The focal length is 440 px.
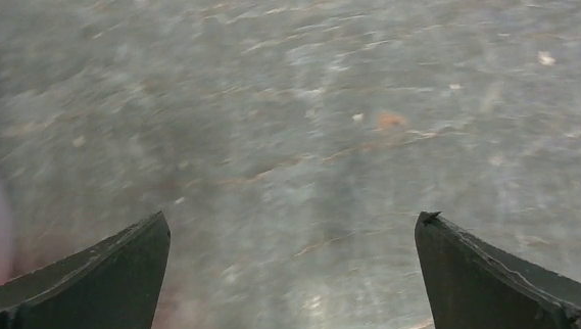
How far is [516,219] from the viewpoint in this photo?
0.986 feet

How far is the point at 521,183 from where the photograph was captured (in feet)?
0.995

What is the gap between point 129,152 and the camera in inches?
11.77

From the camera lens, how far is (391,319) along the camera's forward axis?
0.291m

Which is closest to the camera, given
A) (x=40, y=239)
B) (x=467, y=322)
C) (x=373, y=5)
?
(x=467, y=322)

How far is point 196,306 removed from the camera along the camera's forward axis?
0.947 ft

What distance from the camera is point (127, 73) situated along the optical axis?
0.305 metres

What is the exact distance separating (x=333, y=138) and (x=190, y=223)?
11.2 cm

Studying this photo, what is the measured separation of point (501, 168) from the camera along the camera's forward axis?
30.4 cm

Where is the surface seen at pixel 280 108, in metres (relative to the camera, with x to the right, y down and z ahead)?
(-0.007, -0.038, 0.305)

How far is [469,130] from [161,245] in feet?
0.785

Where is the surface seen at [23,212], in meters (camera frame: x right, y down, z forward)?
(-0.177, 0.032, 0.293)

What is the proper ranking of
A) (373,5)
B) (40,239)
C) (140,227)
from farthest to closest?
1. (373,5)
2. (40,239)
3. (140,227)

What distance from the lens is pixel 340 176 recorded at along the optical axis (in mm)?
301

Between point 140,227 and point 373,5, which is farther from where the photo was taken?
point 373,5

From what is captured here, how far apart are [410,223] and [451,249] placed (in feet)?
0.612

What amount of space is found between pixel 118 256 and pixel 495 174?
270mm

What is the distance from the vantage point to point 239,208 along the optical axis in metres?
0.296

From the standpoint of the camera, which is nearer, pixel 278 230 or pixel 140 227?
pixel 140 227

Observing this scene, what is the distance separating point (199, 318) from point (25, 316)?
230 mm

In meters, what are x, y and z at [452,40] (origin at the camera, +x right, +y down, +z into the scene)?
(0.116, -0.088, 0.314)

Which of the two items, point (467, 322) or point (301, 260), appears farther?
point (301, 260)

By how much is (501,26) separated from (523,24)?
1.6 centimetres
